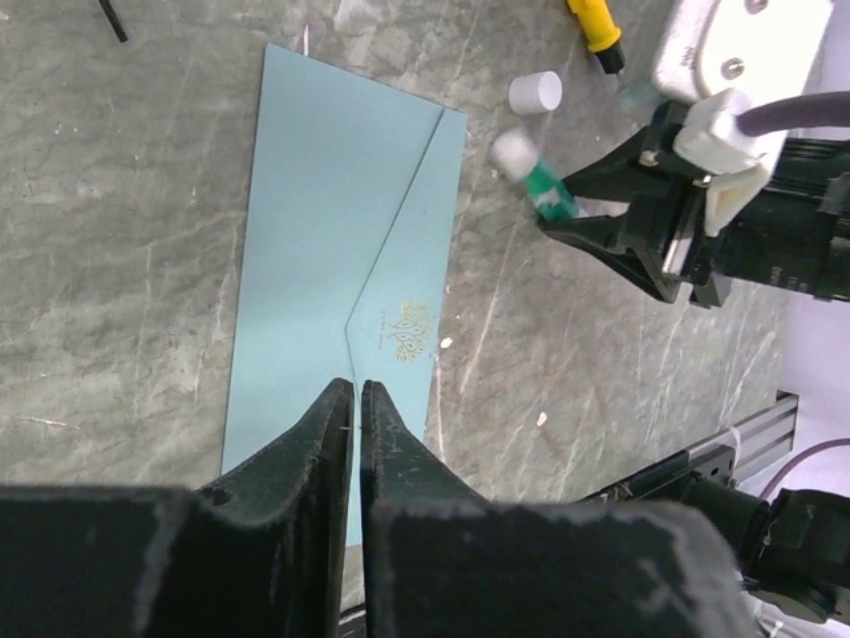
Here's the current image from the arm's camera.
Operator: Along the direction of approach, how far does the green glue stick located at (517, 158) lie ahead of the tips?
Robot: Approx. 18.7cm.
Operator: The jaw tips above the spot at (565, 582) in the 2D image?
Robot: Yes.
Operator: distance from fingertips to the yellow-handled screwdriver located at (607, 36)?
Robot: Approx. 29.0cm.
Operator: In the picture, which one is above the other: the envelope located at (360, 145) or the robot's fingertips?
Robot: The envelope located at (360, 145).
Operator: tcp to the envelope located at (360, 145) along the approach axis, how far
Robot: Approx. 14.1cm.
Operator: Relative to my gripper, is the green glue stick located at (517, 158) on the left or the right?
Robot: Right.
